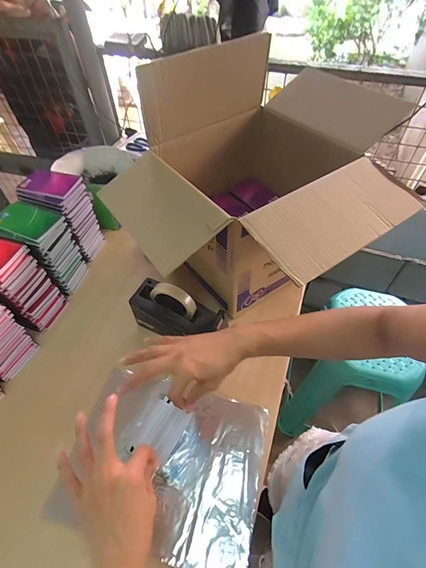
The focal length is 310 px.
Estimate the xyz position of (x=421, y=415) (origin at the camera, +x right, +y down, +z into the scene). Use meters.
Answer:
(0.154, 0.097, 0.230)

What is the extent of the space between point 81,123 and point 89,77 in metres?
0.28

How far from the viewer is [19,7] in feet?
3.67

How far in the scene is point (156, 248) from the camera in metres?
0.51

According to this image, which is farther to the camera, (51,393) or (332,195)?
(51,393)

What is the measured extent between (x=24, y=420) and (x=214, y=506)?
18.02 inches

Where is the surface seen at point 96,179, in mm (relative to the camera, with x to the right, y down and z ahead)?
(-395, -353, 1024)

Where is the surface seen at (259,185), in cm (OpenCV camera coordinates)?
(13.1, -28.2, 87.8)

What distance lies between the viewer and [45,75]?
4.207ft

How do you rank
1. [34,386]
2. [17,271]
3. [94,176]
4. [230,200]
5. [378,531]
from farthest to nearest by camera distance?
[94,176] → [230,200] → [34,386] → [17,271] → [378,531]

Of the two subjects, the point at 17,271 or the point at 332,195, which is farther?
the point at 17,271

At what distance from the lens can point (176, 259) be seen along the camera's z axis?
19.37 inches

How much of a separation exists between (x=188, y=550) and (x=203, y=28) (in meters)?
1.38

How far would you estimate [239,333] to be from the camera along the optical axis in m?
0.42

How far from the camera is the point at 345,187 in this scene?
56.8 cm

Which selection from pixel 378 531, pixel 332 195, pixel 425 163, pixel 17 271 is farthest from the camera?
pixel 425 163

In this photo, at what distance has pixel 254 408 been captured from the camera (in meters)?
0.61

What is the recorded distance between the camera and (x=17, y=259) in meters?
0.62

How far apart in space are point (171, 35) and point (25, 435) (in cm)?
127.1

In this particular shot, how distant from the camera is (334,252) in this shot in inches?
19.12

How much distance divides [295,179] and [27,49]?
1.22m

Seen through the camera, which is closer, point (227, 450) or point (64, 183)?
point (227, 450)

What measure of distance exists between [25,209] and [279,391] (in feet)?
2.26
